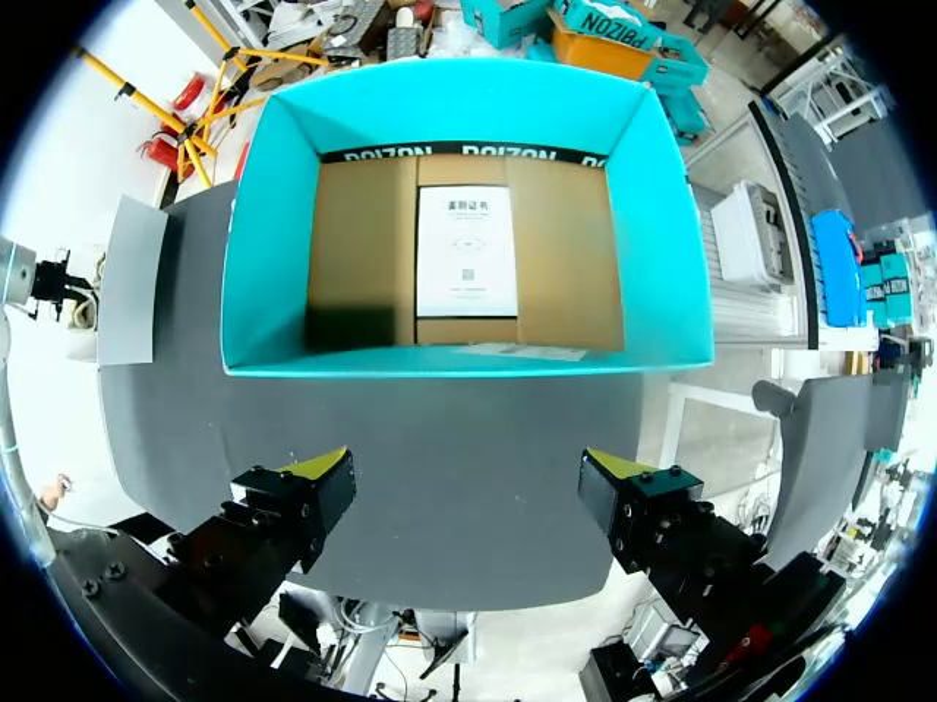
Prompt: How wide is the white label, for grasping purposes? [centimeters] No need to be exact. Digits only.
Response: 11

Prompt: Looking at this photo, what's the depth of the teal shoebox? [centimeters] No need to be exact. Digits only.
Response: 23

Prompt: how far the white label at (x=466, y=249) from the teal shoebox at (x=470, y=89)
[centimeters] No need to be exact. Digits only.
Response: 18

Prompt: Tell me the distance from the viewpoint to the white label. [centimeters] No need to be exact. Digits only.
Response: 34

